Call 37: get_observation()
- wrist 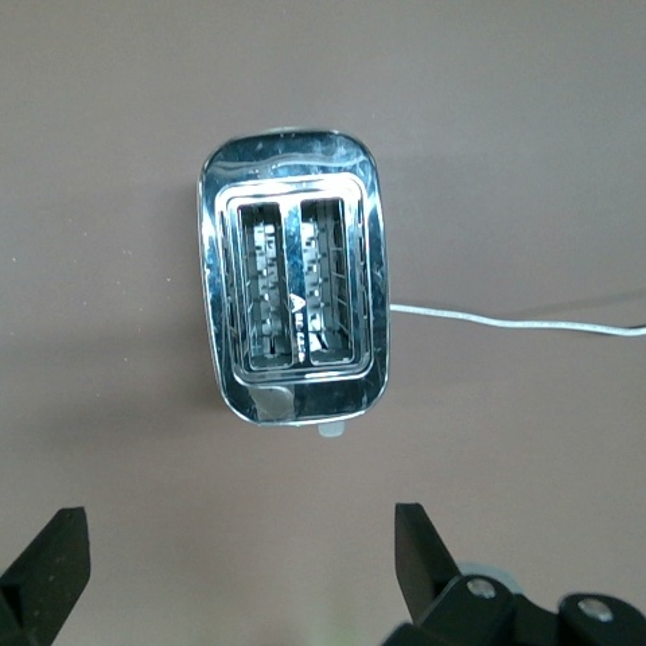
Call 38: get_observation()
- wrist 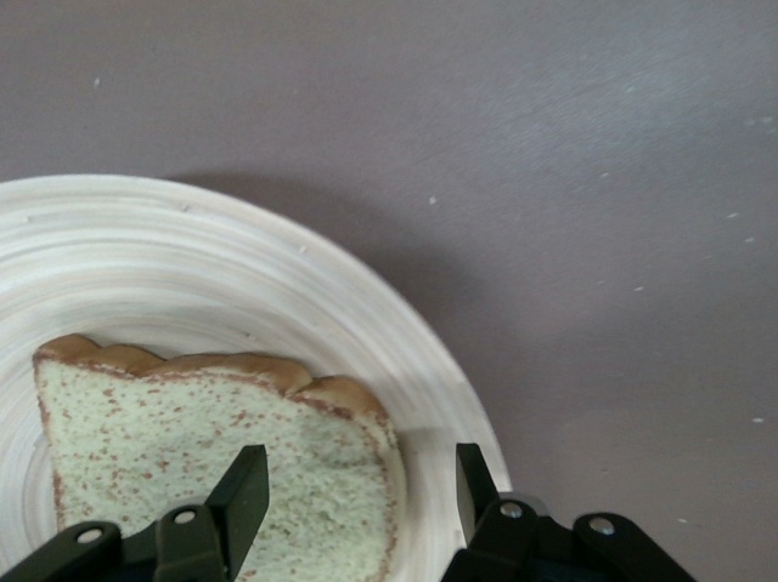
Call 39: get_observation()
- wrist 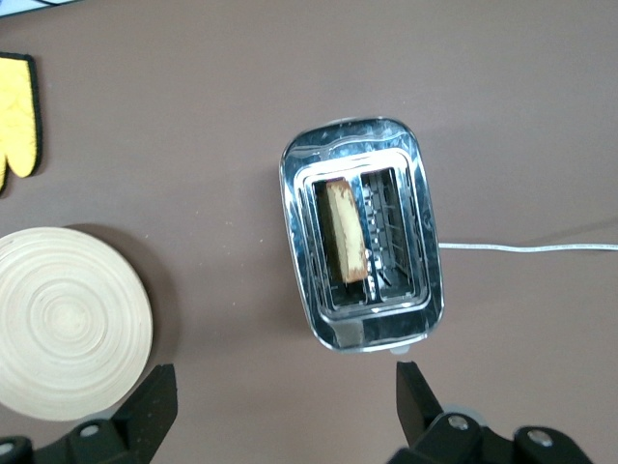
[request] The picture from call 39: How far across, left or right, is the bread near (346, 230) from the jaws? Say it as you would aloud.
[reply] right: five centimetres
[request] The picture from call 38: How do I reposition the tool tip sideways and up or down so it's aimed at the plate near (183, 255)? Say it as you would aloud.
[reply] left: six centimetres and up: seven centimetres
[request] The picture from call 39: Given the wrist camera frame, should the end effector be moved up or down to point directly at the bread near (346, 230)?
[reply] up
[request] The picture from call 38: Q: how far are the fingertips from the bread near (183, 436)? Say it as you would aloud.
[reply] seven centimetres
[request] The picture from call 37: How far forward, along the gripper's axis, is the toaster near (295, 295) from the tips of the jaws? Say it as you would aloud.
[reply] twenty-nine centimetres
